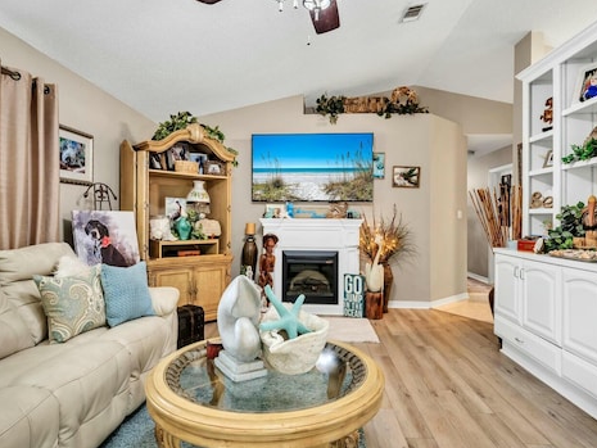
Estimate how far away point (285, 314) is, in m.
1.46
